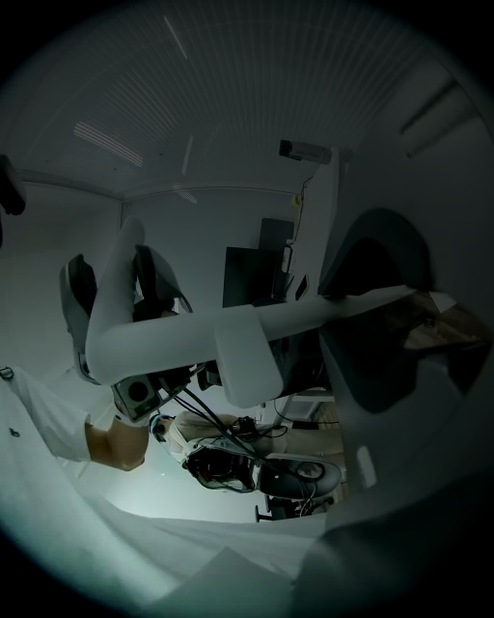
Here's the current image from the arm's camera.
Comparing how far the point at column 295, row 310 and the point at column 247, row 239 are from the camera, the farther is the point at column 247, row 239.
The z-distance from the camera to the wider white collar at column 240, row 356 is 74 millimeters.
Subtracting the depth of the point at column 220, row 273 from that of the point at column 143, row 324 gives -1089 millimeters.
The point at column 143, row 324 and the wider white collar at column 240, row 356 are 55 millimeters apart.
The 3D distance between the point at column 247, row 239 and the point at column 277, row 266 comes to 325 millimeters.
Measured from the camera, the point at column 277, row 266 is 971 millimeters away.
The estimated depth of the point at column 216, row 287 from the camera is 1195 millimeters.
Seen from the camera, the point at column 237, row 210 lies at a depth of 985 millimeters.
